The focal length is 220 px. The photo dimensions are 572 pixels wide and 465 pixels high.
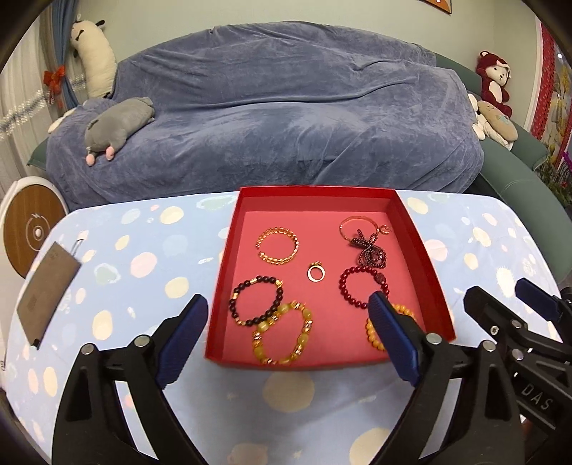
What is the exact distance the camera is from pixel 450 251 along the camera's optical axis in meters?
0.287

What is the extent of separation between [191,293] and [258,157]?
23.21 inches

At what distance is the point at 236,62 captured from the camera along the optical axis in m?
0.851

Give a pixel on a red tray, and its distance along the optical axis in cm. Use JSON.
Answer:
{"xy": [434, 282], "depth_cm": 20.7}

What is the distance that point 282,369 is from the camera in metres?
0.174

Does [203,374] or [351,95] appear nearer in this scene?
[203,374]

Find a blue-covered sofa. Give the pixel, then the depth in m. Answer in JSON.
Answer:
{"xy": [286, 117], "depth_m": 0.769}

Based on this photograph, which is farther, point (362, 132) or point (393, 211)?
point (362, 132)

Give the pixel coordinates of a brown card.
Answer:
(45,286)

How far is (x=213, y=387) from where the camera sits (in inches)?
6.86

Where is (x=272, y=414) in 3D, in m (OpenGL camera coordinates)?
(-0.013, -0.175, -0.158)

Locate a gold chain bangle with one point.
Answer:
(277, 245)

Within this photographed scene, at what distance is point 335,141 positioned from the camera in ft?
2.397

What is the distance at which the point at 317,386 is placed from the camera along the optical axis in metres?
0.178

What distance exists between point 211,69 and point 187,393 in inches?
49.31

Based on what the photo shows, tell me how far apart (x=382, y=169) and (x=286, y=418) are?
33.63 inches

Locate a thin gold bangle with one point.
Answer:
(357, 227)

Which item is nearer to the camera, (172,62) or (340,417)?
(340,417)

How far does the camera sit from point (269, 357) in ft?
0.653

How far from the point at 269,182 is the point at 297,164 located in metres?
0.128

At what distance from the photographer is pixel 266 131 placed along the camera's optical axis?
723 mm

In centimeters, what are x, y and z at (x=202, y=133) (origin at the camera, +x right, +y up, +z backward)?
(-31.9, 37.7, -73.6)

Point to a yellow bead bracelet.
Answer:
[282, 333]
